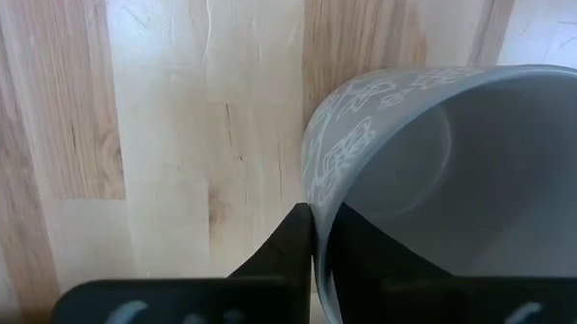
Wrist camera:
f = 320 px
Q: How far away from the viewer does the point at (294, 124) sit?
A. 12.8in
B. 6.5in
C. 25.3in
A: B
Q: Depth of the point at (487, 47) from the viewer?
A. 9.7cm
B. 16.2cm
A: B
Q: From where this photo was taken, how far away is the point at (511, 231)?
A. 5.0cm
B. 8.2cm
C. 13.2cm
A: C
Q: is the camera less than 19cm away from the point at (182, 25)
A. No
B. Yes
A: B
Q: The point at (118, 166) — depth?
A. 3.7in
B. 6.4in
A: B
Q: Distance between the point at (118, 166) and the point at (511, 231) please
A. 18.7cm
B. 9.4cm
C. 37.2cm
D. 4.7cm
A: A
